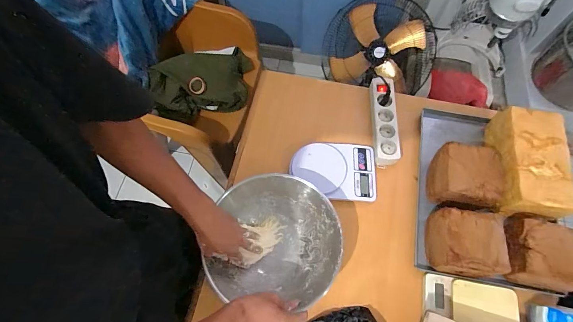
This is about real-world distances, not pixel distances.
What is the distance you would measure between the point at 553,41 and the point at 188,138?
5.127ft

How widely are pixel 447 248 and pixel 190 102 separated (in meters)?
0.929

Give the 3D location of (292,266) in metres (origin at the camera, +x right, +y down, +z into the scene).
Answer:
(0.013, 0.223, 0.647)

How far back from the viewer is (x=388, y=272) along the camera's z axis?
654 mm

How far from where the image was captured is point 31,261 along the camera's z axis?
0.459 metres

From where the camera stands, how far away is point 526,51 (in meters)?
1.400

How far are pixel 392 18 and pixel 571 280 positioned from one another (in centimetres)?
109.8

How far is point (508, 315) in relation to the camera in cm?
56.6

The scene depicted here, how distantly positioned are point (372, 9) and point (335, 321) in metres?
1.172

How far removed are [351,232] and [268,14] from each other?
4.141 ft

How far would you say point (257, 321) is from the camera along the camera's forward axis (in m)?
0.501

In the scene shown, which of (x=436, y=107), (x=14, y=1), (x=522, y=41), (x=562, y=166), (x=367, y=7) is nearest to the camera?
(x=562, y=166)

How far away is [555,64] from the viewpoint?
1234mm

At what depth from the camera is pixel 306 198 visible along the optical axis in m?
0.641

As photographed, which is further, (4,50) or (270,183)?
(4,50)

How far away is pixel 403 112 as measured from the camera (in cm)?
78.0

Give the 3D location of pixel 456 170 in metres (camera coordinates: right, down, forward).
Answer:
(0.346, 0.020, 0.619)

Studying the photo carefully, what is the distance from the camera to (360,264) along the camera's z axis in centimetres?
64.9

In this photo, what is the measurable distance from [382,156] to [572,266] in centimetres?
39.2

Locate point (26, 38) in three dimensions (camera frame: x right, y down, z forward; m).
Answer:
(-0.771, -0.362, 0.926)

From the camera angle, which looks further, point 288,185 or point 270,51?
point 270,51

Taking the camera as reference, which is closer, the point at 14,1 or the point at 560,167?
the point at 560,167

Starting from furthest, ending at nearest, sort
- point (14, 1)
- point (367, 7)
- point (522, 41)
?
1. point (522, 41)
2. point (367, 7)
3. point (14, 1)
